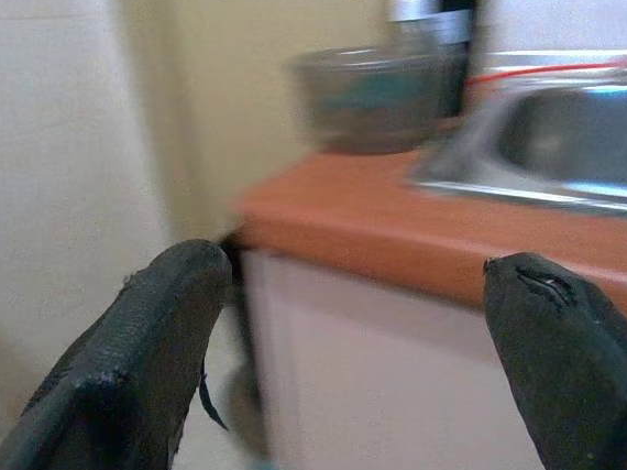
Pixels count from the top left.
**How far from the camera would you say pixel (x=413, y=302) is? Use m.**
I'd say 0.303 m.

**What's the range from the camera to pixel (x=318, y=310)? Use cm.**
About 36.1 cm.

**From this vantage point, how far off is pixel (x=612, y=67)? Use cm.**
Depth: 58.7 cm.

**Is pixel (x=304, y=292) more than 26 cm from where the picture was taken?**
yes

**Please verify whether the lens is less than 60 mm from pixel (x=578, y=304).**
no

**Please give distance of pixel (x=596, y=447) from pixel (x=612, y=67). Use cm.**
That's roughly 68.4 cm.

